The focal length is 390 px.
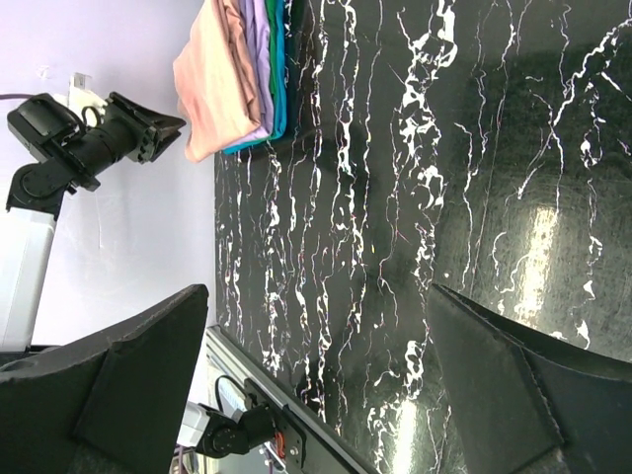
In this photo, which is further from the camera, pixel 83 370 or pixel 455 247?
pixel 455 247

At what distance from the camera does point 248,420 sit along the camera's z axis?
66.9cm

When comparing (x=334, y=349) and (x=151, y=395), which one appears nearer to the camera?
(x=151, y=395)

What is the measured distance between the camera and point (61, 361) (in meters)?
0.077

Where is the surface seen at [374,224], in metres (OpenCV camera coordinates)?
(0.064, -0.019, 0.455)

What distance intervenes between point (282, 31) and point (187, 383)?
54.2 cm

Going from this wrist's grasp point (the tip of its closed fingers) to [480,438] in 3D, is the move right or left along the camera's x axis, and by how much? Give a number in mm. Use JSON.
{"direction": "right", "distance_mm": 45}

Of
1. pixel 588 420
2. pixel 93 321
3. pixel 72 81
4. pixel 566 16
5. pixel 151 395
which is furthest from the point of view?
pixel 93 321

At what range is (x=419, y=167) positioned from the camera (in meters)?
0.398

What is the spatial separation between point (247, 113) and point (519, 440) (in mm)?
530

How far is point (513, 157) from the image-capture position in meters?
0.321

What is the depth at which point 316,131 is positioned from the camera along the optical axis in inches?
20.49

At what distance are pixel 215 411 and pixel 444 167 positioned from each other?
53.7 cm

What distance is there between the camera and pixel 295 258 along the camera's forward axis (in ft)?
1.948

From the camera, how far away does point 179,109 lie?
703mm

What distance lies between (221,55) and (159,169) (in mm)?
319

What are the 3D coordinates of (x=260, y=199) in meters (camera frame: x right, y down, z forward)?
(-0.102, -0.070, 0.660)

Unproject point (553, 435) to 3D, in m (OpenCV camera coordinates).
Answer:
(0.043, 0.036, 0.070)

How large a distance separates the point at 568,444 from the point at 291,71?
0.564 m

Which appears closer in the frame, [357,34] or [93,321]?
[357,34]

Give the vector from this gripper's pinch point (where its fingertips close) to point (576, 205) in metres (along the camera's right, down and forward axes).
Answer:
(0.195, -0.046, 0.139)

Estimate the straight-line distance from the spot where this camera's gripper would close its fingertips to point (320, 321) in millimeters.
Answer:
425

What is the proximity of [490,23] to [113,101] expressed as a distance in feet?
1.766

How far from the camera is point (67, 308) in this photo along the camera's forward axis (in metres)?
0.732

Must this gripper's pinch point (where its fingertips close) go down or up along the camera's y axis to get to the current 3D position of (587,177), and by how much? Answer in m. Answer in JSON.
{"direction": "up", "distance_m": 0.066}

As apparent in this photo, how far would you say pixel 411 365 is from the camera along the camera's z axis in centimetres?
43.5

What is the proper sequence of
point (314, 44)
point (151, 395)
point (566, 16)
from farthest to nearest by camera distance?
point (314, 44) → point (566, 16) → point (151, 395)
